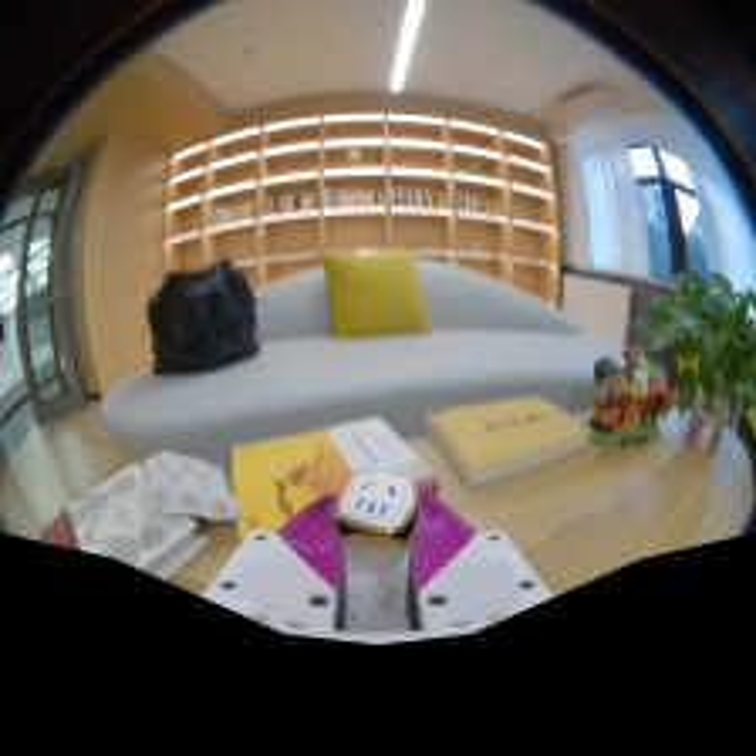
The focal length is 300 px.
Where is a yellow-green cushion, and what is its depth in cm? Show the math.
Location: (383, 291)
Endpoints: (329, 296), (420, 287)
Apparent size = sqrt((420 - 329)^2 + (296 - 287)^2) = 91 px
Actual size: about 36.1 cm
Depth = focal length * actual size / apparent size = 300 * 36.1 / 91 = 119.0 cm
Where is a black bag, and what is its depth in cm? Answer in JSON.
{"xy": [200, 322], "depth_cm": 70.4}
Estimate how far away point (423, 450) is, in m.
0.356
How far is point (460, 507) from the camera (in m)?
0.261
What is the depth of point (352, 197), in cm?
224.3
